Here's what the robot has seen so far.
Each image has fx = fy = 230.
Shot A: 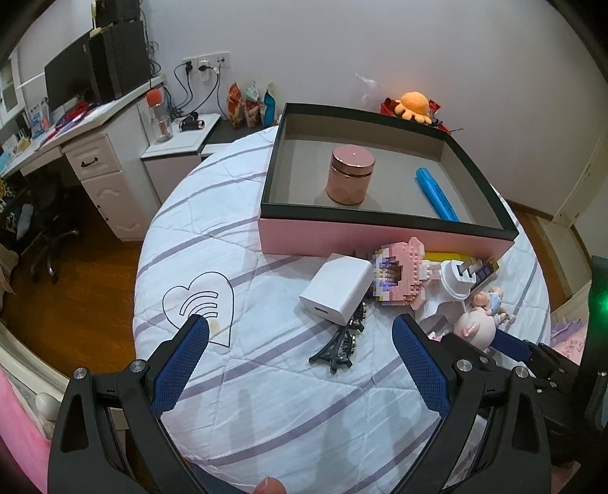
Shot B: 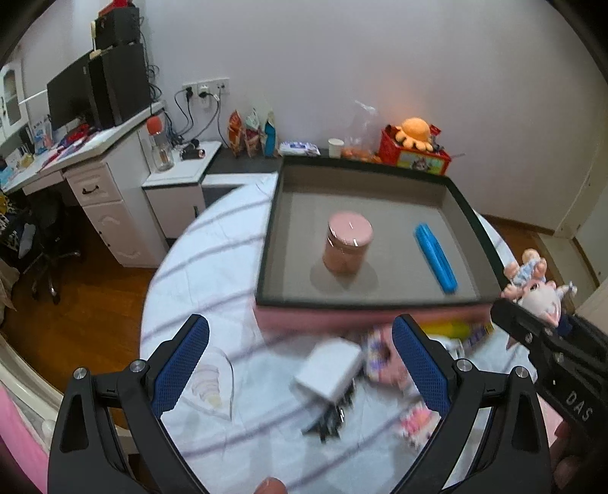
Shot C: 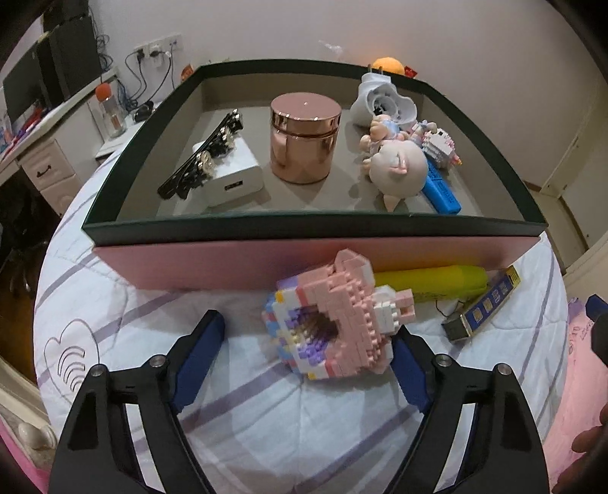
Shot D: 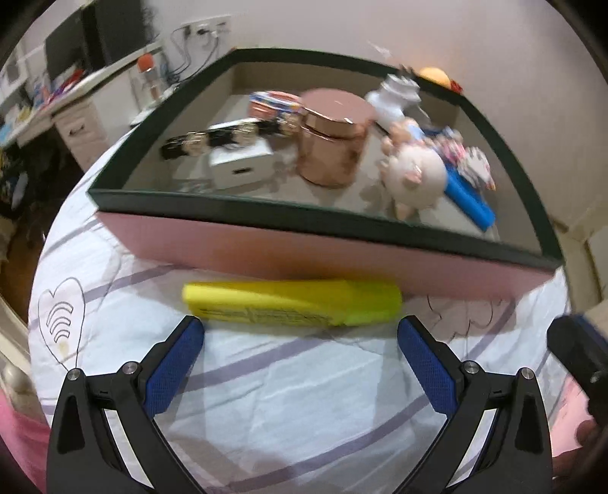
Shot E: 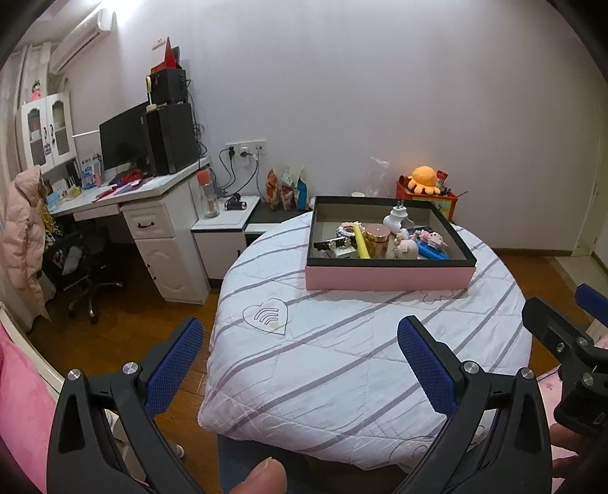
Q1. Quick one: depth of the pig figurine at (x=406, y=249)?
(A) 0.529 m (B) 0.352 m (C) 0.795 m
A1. B

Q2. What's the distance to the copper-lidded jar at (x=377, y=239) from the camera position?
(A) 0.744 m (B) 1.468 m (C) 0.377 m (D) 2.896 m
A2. C

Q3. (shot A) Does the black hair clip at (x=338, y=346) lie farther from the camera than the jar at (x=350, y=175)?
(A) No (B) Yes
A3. A

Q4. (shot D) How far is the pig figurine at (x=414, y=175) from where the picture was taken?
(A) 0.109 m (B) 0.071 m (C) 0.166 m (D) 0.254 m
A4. A

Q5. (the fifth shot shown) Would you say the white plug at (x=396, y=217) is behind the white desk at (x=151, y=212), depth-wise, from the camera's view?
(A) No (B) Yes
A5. A

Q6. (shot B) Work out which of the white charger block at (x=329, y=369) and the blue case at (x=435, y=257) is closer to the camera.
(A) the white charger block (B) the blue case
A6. A

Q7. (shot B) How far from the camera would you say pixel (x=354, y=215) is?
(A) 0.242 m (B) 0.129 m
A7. A

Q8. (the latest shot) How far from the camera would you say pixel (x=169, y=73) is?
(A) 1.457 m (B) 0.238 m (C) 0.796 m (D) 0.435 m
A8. C

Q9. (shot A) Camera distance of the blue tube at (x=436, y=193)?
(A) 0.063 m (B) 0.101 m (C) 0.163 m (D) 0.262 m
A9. D

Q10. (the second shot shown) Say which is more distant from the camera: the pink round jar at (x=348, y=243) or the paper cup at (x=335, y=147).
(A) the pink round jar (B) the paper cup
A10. B

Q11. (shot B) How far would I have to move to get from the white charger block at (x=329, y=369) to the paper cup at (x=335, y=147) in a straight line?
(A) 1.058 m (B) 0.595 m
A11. A

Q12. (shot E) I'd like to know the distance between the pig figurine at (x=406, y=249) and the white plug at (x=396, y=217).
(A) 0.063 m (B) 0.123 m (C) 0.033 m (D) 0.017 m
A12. B

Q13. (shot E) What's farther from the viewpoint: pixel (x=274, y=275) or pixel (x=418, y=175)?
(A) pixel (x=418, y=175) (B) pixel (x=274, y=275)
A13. A

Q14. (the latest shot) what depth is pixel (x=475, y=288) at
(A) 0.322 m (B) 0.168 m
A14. A

